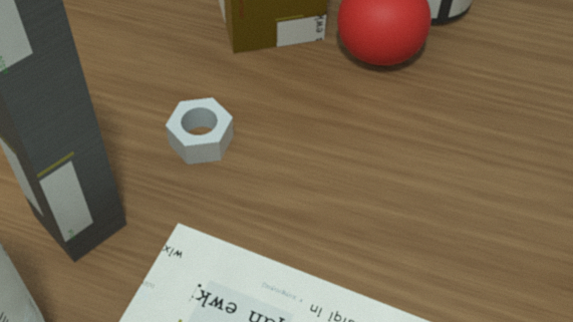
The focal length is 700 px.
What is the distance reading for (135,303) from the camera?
0.386 m

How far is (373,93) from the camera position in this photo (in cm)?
50.8

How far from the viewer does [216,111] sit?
0.468 metres

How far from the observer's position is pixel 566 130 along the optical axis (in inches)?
19.35

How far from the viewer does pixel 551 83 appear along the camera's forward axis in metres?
0.518

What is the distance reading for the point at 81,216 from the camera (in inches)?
15.60

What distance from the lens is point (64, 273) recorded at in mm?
416

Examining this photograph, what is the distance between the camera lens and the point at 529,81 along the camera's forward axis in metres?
0.519
